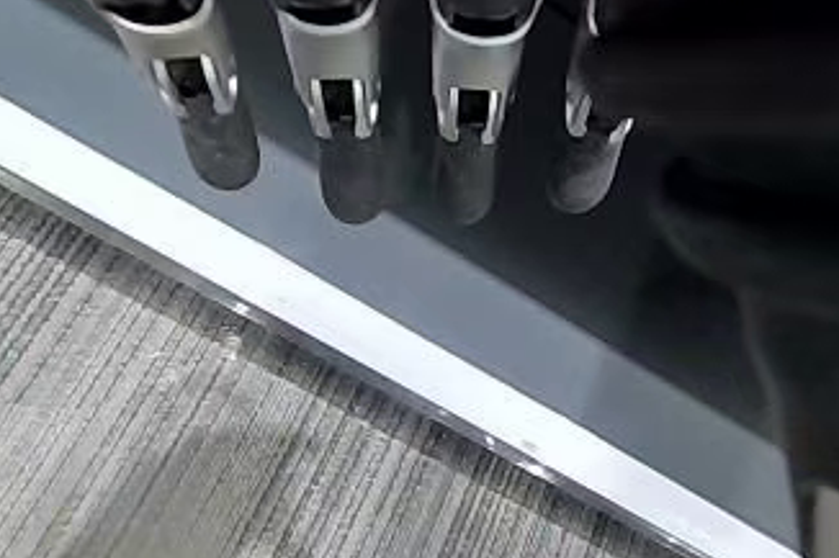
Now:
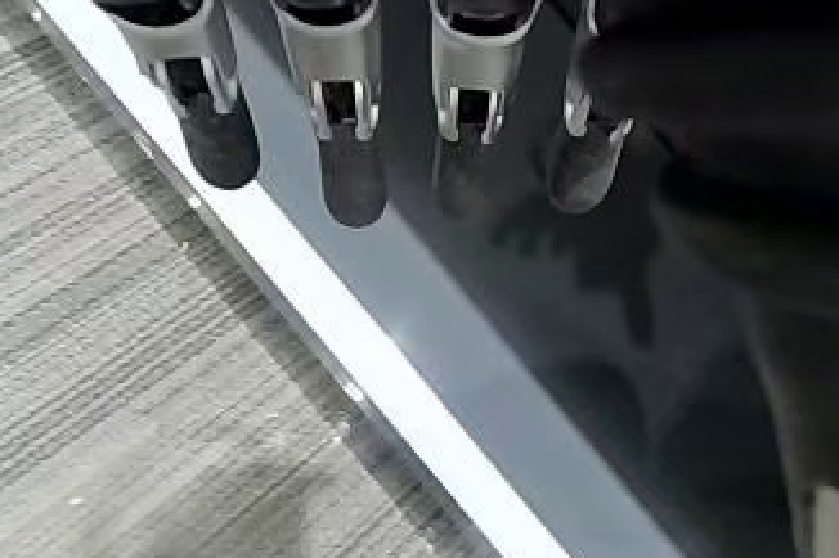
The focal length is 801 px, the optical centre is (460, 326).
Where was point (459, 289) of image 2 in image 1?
[292, 158]
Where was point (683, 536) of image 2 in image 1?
[591, 321]
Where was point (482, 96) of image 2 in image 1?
on the gripper
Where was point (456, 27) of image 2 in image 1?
on the gripper
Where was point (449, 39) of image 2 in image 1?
on the gripper
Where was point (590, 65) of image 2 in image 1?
on the gripper
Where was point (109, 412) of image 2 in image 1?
out of view
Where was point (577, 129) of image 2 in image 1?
on the gripper
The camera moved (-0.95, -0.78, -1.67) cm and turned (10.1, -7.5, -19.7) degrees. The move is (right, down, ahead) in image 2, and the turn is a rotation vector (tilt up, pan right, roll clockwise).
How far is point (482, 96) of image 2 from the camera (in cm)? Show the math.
In image 1: it moves with the camera, so can't triangulate
Depth ~ 15.9 cm
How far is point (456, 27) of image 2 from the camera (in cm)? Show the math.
In image 1: it moves with the camera, so can't triangulate
Depth ~ 14.1 cm
